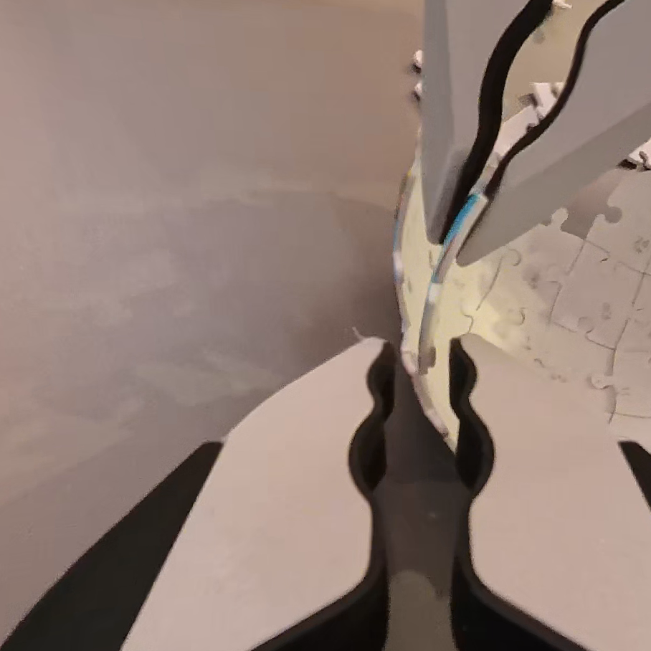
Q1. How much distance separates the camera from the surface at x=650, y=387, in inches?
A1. 6.6 in.

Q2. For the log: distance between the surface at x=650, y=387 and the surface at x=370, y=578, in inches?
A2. 5.5 in.

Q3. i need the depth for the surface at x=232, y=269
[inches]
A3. 6.7 in.

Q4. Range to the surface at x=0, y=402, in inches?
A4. 5.5 in.

